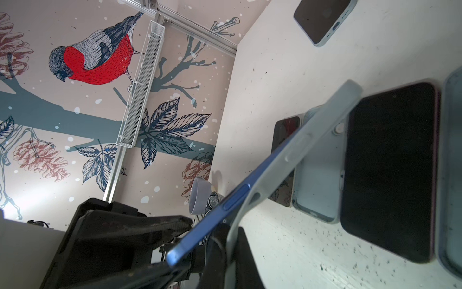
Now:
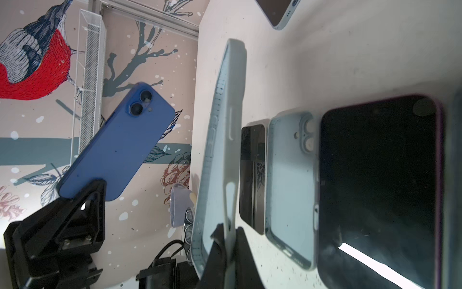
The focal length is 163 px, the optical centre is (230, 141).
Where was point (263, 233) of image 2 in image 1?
[290, 205]
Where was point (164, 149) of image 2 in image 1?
[190, 146]
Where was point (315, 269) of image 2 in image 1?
[338, 221]
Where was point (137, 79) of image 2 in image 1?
[178, 81]
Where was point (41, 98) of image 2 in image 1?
[103, 84]
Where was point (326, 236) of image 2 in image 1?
[349, 192]
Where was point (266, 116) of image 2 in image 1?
[300, 112]
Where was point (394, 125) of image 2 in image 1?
[406, 104]
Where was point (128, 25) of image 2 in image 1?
[180, 37]
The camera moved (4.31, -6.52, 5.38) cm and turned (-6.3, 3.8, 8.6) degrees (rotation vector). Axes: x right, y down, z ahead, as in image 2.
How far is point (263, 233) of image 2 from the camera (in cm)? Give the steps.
In image 1: (290, 205)
Lens distortion: small, but non-square pixels can throw off triangulation
Estimated depth: about 22.1 cm
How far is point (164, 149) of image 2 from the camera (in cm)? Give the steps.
In image 1: (190, 146)
Lens distortion: small
Corrected for the turn = (190, 146) rotated by (6.3, -3.8, -8.6) degrees = (178, 135)
Shift in x = 178 - 164 = 14 px
Pixels from centre = 178 - 230 = -52 px
Depth = (focal length * move right - pixels from centre * move ahead) / shift = (163 * 4.31 - (-52) * 5.38) / 14 = (702.53 - (-279.76)) / 14 = 982.29 / 14 = 70.2 cm
